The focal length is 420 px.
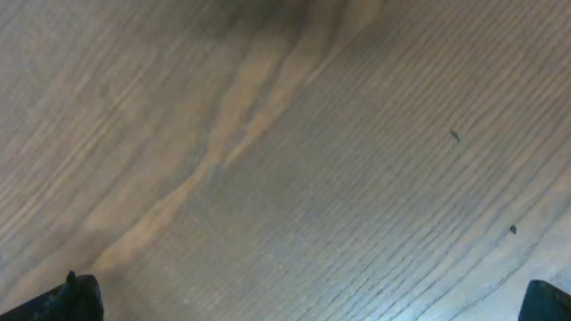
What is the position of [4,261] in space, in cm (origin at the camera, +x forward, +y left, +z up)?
(32.4, 20.7, -7.5)

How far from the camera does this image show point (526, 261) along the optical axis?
9.20 inches

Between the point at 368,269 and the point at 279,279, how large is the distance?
57 mm

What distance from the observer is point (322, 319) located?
0.867 ft

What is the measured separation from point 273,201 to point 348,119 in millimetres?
70

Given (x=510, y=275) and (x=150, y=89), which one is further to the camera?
(x=150, y=89)

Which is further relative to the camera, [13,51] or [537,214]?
[13,51]

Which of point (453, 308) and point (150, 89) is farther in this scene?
point (150, 89)

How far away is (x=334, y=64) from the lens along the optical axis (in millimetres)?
257

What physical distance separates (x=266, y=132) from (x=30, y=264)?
0.666ft

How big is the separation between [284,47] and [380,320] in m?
0.178

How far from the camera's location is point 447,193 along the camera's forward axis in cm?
24.3

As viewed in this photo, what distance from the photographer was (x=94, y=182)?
30.2 centimetres

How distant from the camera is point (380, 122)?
0.251m

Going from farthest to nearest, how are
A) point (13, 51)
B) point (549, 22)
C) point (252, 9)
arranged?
point (13, 51) > point (252, 9) > point (549, 22)

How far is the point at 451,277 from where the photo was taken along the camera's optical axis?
24.4 centimetres

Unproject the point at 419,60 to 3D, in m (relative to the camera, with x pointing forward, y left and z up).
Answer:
(0.244, -0.079, 0.059)

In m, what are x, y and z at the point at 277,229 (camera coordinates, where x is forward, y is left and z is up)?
(0.270, 0.005, -0.043)

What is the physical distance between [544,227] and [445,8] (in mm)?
138

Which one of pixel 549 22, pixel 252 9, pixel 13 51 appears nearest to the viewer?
pixel 549 22

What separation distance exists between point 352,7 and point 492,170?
4.99 inches

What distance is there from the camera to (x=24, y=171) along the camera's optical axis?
0.316 metres

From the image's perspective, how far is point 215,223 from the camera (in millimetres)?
280
